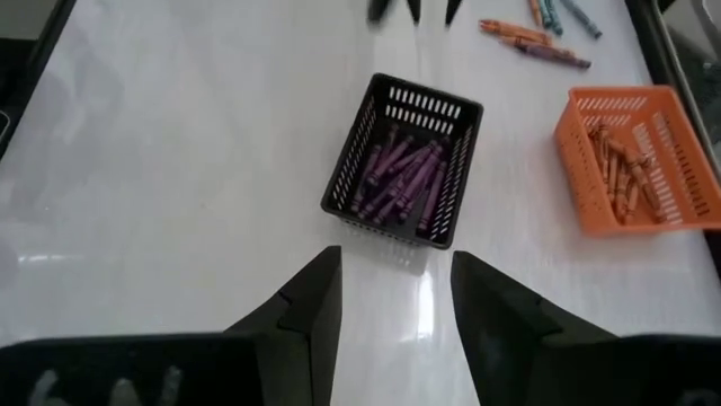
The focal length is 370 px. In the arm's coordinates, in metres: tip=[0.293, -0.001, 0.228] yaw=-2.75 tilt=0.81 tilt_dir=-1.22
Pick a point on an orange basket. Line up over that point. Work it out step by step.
Orange basket: at (642, 113)
Going straight down, the gripper lands at: (361, 343)
Offset right in the image ~ 0.303 m
Offset up in the image ~ 0.232 m
Image right, in the arm's axes = (cos(yaw), sin(yaw)) = (cos(-2.75), sin(-2.75)) = (-0.924, -0.382)
Image up, in the arm's axes = (-sin(yaw), cos(yaw)) = (0.382, -0.924)
Move = offset right * image right + offset up * image up = 0.303 * (-0.924, -0.382) + 0.232 * (0.382, -0.924) = (-0.191, -0.330) m
Goal = tip + move = (0.293, -0.001) + (-0.191, -0.330) = (0.102, -0.331) m
Length of the move = sqrt((-0.191)**2 + (-0.330)**2) = 0.381 m
Already lined up (within 0.02 m)? 0.381 >= 0.02, so no
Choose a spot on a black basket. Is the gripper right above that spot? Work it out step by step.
Black basket: at (432, 114)
Going straight down, the gripper lands at: (361, 343)
Offset right in the image ~ 0.071 m
Offset up in the image ~ 0.222 m
Image right, in the arm's axes = (cos(yaw), sin(yaw)) = (cos(-2.75), sin(-2.75)) = (-0.924, -0.382)
Image up, in the arm's axes = (-sin(yaw), cos(yaw)) = (0.382, -0.924)
Move = offset right * image right + offset up * image up = 0.071 * (-0.924, -0.382) + 0.222 * (0.382, -0.924) = (0.019, -0.232) m
Goal = tip + move = (0.293, -0.001) + (0.019, -0.232) = (0.312, -0.233) m
Length of the move = sqrt(0.019**2 + (-0.232)**2) = 0.233 m
Lined up (within 0.02 m)? 0.233 >= 0.02, so no
